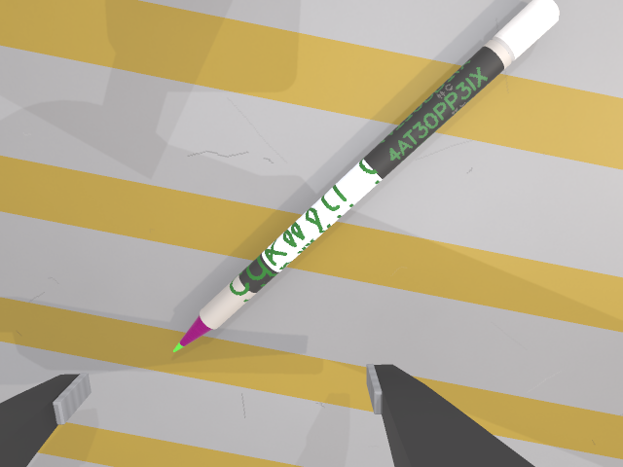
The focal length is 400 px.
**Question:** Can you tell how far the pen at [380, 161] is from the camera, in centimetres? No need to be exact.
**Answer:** 11 centimetres.

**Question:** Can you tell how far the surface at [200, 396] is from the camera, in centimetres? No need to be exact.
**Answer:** 14 centimetres.

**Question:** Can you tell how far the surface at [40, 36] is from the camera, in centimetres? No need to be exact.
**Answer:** 11 centimetres.

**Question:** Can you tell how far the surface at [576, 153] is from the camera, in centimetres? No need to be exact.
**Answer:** 11 centimetres.

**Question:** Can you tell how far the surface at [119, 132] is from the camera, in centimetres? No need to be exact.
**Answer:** 11 centimetres.

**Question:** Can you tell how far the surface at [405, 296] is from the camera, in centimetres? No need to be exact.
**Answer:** 13 centimetres.

